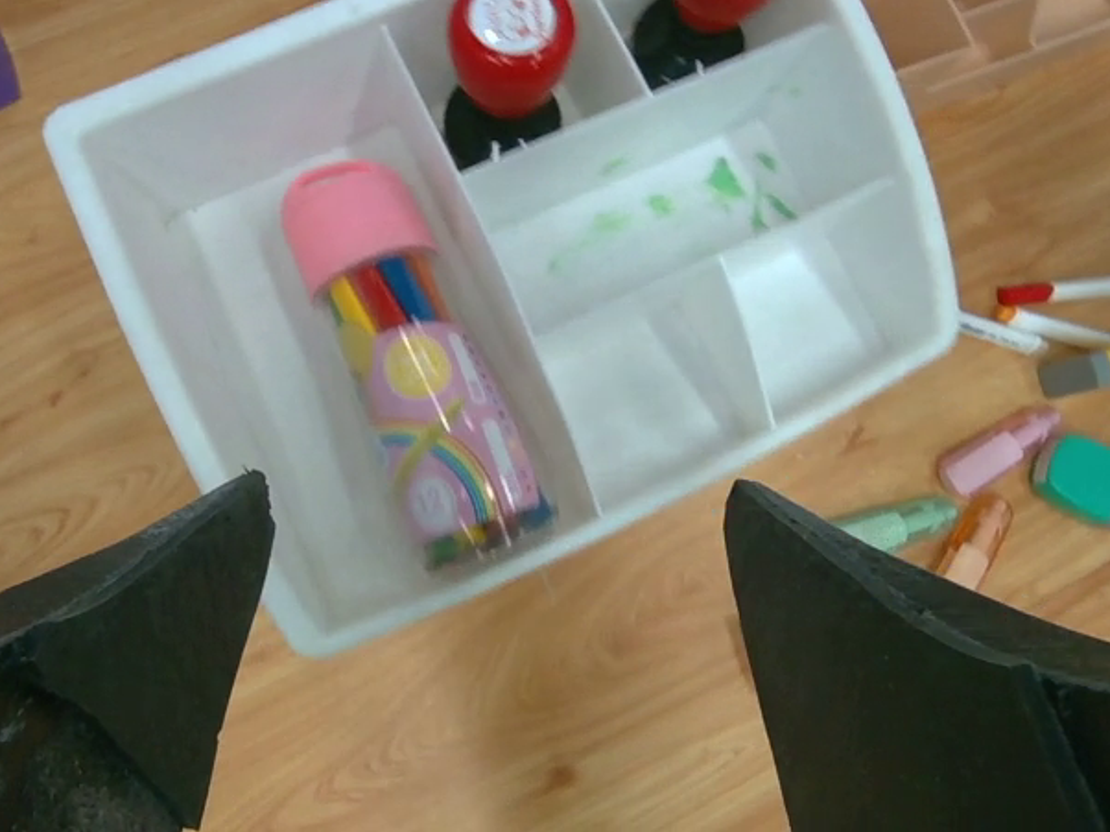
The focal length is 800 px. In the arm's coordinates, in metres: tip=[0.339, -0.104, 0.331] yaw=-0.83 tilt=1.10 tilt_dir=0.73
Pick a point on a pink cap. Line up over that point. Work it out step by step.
Pink cap: pixel (351, 211)
Spot straight below the gripper: (491, 514)
Gap right in the picture ≈ -0.044 m
Gap up in the picture ≈ 0.090 m
Picture right, in the arm's axes = (cos(yaw), sin(yaw)) = (cos(-0.83), sin(-0.83)) = (0.675, -0.738)
Picture up, in the arm's axes = (-sin(yaw), cos(yaw)) = (0.738, 0.675)
Move = gap right · picture right + gap up · picture up = -0.044 · (0.675, -0.738) + 0.090 · (0.738, 0.675) = (0.037, 0.093) m
New position = tip + move = (0.339, -0.104) + (0.037, 0.093) = (0.376, -0.011) m
Length of the move = √(0.037² + 0.093²) = 0.100 m
Lined up to begin with (within 0.02 m)? 0.100 ≥ 0.02, so no
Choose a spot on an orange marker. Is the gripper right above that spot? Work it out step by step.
Orange marker: pixel (981, 528)
Spot straight below the gripper: (491, 514)
Gap right in the picture ≈ 0.293 m
Gap up in the picture ≈ 0.009 m
Picture right, in the arm's axes = (cos(yaw), sin(yaw)) = (cos(-0.83), sin(-0.83)) = (0.675, -0.738)
Picture up, in the arm's axes = (-sin(yaw), cos(yaw)) = (0.738, 0.675)
Move = gap right · picture right + gap up · picture up = 0.293 · (0.675, -0.738) + 0.009 · (0.738, 0.675) = (0.204, -0.210) m
New position = tip + move = (0.339, -0.104) + (0.204, -0.210) = (0.543, -0.314) m
Length of the move = √(0.204² + (-0.210)²) = 0.293 m
Lined up (within 0.02 m)? 0.293 ≥ 0.02, so no
